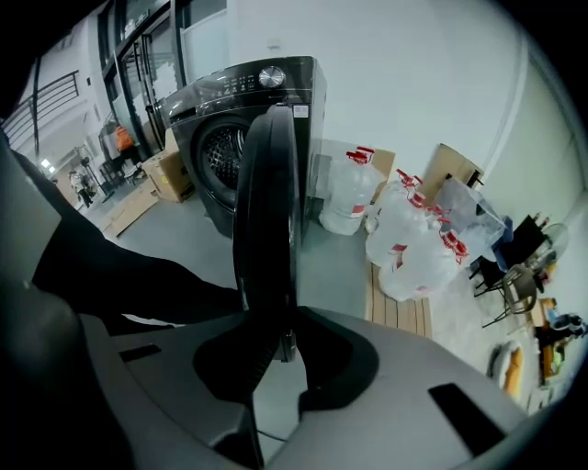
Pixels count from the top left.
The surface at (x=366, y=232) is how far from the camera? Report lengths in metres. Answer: 0.931 metres
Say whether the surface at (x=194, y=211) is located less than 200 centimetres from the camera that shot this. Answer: Yes
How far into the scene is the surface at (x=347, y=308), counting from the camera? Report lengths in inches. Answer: 23.9 inches
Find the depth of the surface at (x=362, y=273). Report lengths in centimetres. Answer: 72.4 centimetres
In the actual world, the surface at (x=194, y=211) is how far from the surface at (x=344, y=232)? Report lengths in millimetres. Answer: 1216 millimetres
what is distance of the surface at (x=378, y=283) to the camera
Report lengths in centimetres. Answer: 74.8 centimetres
